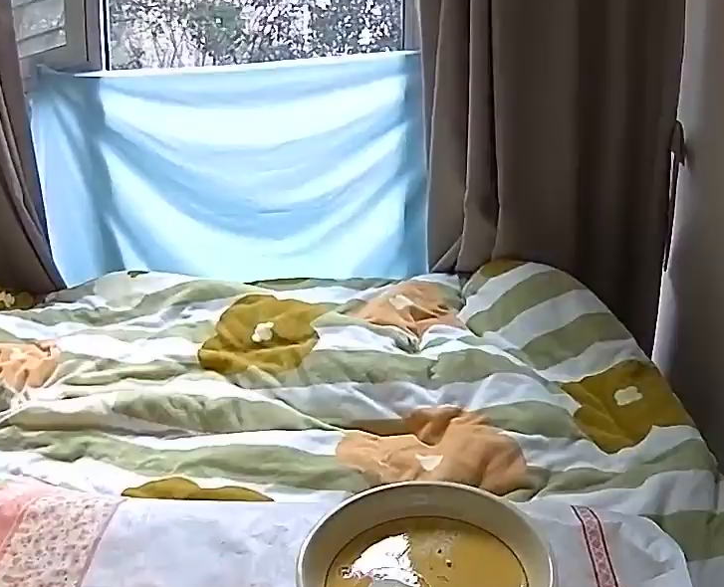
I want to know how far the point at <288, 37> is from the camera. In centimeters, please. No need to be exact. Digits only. 158
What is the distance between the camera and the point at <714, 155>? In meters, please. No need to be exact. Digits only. 1.19
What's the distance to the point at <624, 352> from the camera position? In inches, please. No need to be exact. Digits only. 43
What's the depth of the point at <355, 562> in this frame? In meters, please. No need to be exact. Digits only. 0.47
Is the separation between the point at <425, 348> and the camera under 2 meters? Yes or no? yes
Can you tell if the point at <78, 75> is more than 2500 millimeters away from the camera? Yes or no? no
